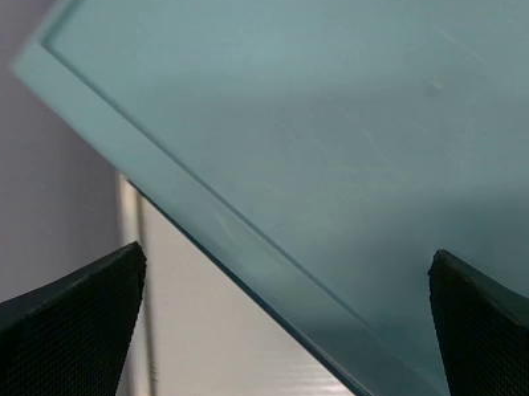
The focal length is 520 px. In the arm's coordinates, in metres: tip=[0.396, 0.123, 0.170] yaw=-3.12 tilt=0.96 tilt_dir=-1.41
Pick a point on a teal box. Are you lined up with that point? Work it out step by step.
Teal box: pixel (412, 73)
Where the gripper would land if lowered straight down: (290, 255)
Error right in the image ≈ 0.037 m
Error up in the image ≈ 0.054 m
Image right, in the arm's axes = (cos(yaw), sin(yaw)) = (cos(-3.12), sin(-3.12)) = (-1.000, -0.022)
Image up, in the arm's axes = (-sin(yaw), cos(yaw)) = (0.022, -1.000)
Move = error right * image right + error up * image up = 0.037 * (-1.000, -0.022) + 0.054 * (0.022, -1.000) = (-0.036, -0.055) m
New position = tip + move = (0.396, 0.123) + (-0.036, -0.055) = (0.360, 0.068) m
Distance to move = sqrt((-0.036)^2 + (-0.055)^2) = 0.066 m
Lined up (within 0.02 m)? 0.066 >= 0.02, so no
